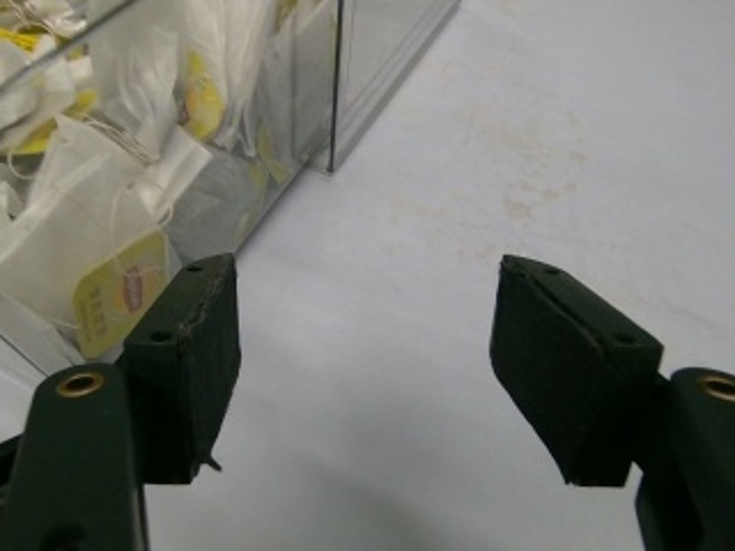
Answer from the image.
### Please tell me the depth of the spot at pixel x=196, y=223 as seen from the camera. In m, please. Answer in a sentence.
From where the picture was taken, the spot at pixel x=196, y=223 is about 0.147 metres away.

### For the log: distance between the spot at pixel x=5, y=175 and the spot at pixel x=267, y=471? In m, please. Answer in a sentence.
As the crow flies, the spot at pixel x=5, y=175 to the spot at pixel x=267, y=471 is 0.106 metres.

### Say which is more distant from the camera: the spot at pixel x=51, y=301 or the spot at pixel x=267, y=471. Answer in a sentence.
When the spot at pixel x=51, y=301 and the spot at pixel x=267, y=471 are compared by camera distance, the farther is the spot at pixel x=267, y=471.

